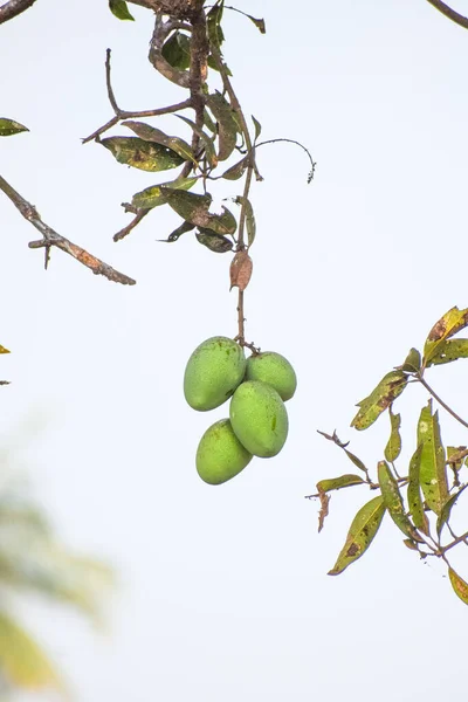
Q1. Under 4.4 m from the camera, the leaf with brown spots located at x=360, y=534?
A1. Yes.

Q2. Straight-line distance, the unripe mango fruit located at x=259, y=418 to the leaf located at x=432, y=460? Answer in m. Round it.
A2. 0.2 m.

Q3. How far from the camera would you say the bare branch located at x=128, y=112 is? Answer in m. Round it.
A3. 1.9 m.

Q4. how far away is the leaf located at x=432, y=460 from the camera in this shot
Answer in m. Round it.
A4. 1.9 m.

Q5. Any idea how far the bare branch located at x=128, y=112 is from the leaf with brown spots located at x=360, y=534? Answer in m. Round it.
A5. 0.6 m.

